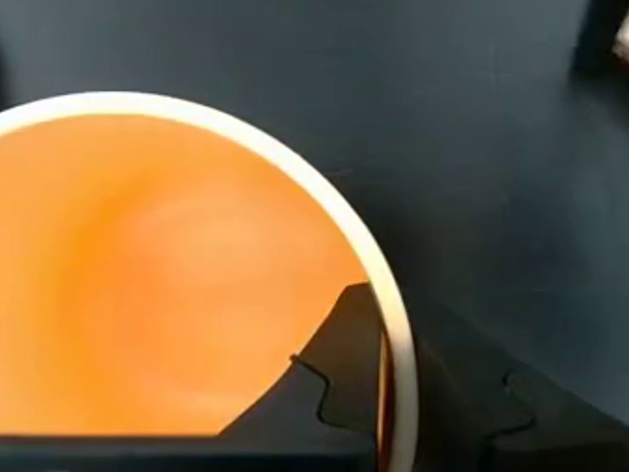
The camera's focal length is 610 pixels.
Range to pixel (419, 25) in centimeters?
Roughly 20.7 centimeters.

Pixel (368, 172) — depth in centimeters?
I'd say 21.6 centimeters.

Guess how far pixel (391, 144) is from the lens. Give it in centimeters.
Roughly 21.3 centimeters from the viewpoint.

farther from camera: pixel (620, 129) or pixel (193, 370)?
The farther one is pixel (620, 129).

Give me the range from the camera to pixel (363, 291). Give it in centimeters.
Maybe 9.9 centimeters.

